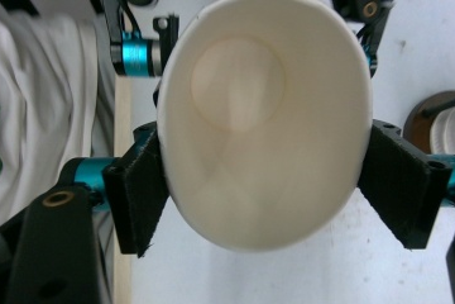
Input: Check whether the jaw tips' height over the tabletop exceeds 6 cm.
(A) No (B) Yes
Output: B
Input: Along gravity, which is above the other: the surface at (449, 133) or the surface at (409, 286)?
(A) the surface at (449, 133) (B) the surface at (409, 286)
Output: A
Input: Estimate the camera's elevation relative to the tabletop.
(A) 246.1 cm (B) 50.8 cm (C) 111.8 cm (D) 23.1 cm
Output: D
